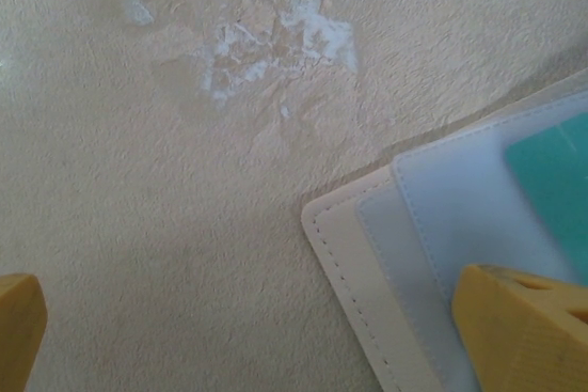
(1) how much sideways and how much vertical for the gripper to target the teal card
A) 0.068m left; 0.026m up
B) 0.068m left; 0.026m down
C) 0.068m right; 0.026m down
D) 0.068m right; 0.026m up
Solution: D
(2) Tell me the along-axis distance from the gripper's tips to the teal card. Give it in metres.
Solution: 0.012m
